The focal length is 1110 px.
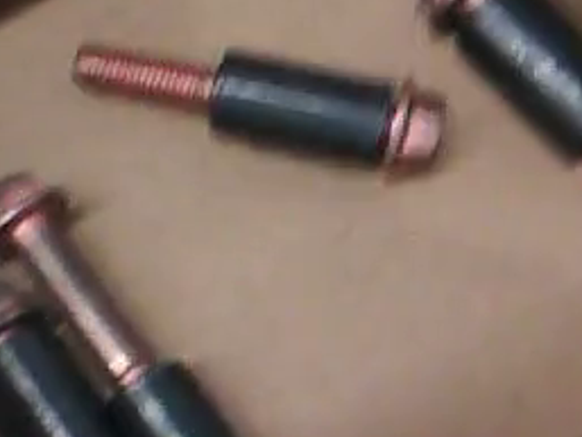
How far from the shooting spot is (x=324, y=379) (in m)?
0.22

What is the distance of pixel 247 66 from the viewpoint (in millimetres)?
223

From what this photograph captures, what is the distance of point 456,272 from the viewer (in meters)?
0.23

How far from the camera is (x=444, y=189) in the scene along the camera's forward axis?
9.17 inches

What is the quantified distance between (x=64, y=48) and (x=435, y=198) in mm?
84

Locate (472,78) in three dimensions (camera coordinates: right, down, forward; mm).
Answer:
(37, -29, 238)

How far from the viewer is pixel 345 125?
0.717ft

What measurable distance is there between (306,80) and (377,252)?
0.04m

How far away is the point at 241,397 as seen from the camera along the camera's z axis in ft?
0.72

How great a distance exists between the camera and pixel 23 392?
19.7cm

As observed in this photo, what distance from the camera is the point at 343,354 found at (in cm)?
22.4

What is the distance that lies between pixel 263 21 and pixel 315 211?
0.04m

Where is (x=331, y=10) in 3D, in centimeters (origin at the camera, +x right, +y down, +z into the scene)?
(0.8, -4.4, 24.0)

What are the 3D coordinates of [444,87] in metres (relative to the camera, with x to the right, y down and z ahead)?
(0.031, -0.027, 0.237)

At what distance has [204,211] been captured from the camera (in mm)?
229

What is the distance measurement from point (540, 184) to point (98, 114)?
0.09 meters

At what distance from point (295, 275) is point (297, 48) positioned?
4.8cm

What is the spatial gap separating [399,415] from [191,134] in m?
0.07
